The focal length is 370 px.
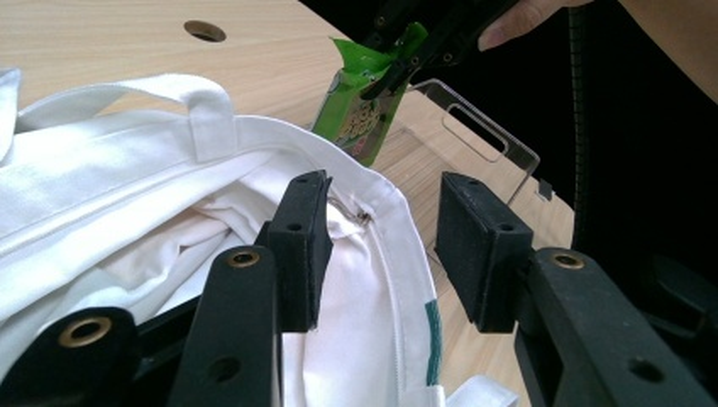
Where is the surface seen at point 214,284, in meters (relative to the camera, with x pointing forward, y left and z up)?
(0.067, 0.026, -0.015)

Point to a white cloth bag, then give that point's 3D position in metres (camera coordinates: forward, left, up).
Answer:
[126, 170], at (0.190, 0.121, 0.017)

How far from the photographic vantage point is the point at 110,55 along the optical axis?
0.36m

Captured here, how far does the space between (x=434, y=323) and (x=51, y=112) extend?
0.22 meters

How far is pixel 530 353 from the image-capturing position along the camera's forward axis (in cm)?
7.3

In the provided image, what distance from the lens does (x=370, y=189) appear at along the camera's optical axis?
0.748ft

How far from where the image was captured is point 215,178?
0.22 metres

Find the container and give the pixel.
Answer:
(474, 134)

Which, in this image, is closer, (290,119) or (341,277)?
(341,277)

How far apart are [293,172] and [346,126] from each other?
2.12 inches

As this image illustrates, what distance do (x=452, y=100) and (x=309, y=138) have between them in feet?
0.93

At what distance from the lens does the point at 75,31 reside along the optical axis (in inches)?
14.04

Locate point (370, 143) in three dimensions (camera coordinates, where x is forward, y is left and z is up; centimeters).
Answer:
(33.1, -1.0, 5.4)

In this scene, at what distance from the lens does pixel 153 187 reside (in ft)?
0.66

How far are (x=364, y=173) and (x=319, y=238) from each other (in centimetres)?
13.3

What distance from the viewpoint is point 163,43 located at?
0.40m

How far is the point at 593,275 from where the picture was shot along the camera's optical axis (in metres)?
0.07

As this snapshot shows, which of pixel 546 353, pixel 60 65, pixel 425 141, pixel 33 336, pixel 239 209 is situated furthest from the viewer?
pixel 425 141

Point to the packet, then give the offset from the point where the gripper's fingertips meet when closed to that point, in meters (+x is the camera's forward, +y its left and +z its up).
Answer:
[354, 119], offset (0.159, 0.013, 0.064)

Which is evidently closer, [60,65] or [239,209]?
[239,209]
